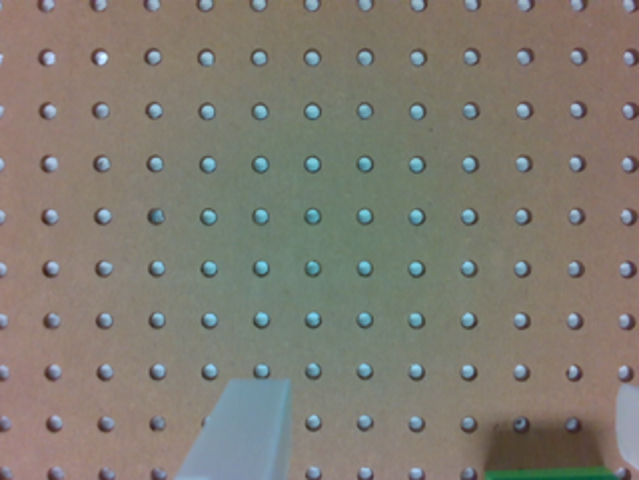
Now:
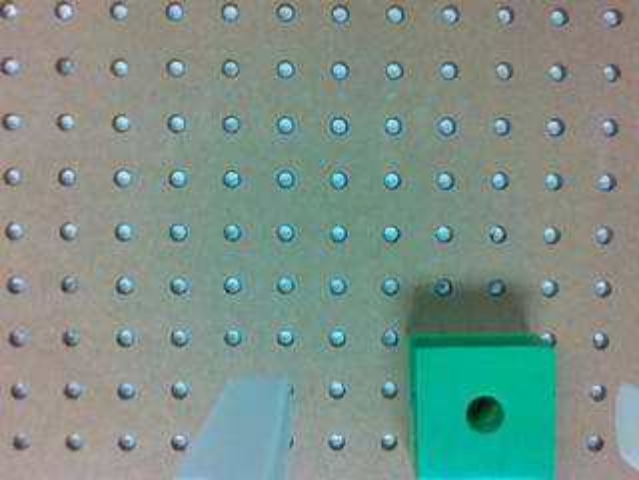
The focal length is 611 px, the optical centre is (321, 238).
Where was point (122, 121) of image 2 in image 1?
[210, 266]
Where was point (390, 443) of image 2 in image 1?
out of view
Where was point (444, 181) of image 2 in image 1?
[519, 320]
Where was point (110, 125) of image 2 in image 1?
[199, 271]
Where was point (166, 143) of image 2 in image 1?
[252, 287]
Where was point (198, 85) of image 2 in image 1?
[283, 232]
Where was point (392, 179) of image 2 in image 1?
[468, 318]
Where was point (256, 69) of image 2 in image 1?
[338, 216]
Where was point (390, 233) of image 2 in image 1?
[467, 371]
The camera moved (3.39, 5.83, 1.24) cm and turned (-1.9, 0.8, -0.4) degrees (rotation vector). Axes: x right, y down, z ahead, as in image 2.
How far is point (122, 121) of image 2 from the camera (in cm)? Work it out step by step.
Same point in image 1: (210, 266)
Lens distortion: small
Corrected for the turn = (210, 266) rotated by (1.9, -0.8, 0.4) degrees = (201, 245)
Disparity in y = 245 - 121 = 124 px
Pixels from centre = 245 - 238 = 7 px
Depth = (focal length · move down - pixels from centre · move ahead) / disparity = (611 · 5.83 - 7 · 1.24) / 124 = (3562.13 - 8.68) / 124 = 3553.45 / 124 = 28.7 cm
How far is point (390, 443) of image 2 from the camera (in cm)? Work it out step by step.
Same point in image 1: out of view, so can't triangulate
Estimated depth ≈ 30.2 cm
